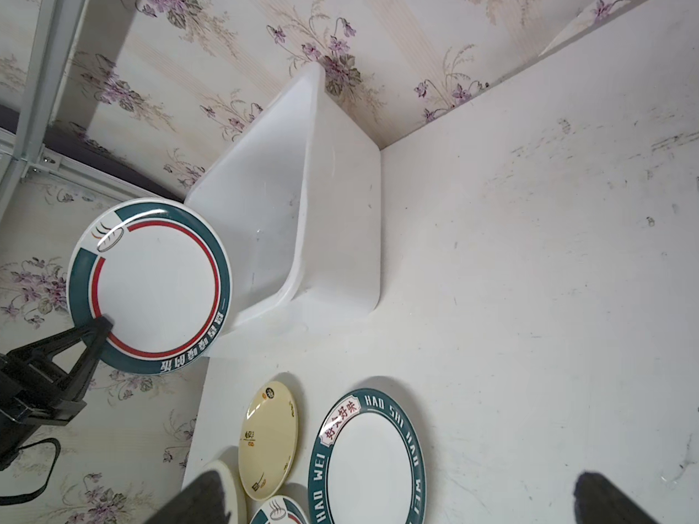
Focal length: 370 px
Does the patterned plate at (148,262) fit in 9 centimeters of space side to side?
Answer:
no
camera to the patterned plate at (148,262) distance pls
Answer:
It's roughly 41 centimeters from the lens.
